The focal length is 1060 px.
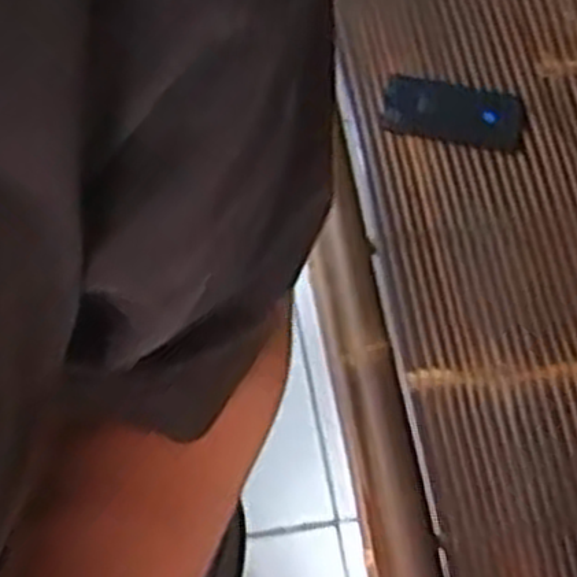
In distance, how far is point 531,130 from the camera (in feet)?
4.02

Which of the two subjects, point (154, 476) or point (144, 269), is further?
point (154, 476)

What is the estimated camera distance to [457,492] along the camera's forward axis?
104.5cm

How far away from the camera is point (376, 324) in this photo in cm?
109.9

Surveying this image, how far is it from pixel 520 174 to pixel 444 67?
164 millimetres

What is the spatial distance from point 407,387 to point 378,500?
0.12 metres

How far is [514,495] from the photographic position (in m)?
1.05

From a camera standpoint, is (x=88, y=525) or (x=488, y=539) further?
(x=488, y=539)

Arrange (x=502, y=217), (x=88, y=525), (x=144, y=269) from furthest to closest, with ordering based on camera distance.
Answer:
(x=502, y=217) → (x=88, y=525) → (x=144, y=269)

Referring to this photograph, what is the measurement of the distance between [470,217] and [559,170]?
0.12m

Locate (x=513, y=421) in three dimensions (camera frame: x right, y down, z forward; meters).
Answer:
(0.226, 0.134, 1.072)

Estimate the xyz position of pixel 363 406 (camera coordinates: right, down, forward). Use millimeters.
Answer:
(76, 119, 1065)

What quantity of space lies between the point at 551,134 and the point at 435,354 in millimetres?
313

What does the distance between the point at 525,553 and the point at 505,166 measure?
431mm

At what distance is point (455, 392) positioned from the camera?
1.08 metres

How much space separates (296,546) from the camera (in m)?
1.33

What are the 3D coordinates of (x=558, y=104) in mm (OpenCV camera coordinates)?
(312, -212, 1237)

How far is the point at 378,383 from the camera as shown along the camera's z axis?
108.0cm

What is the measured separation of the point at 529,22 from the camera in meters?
1.28

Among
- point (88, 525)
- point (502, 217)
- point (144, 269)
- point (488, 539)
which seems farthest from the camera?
point (502, 217)

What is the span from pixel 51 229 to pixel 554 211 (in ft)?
3.48

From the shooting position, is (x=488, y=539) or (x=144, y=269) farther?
(x=488, y=539)

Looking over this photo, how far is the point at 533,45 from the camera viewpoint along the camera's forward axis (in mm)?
1262
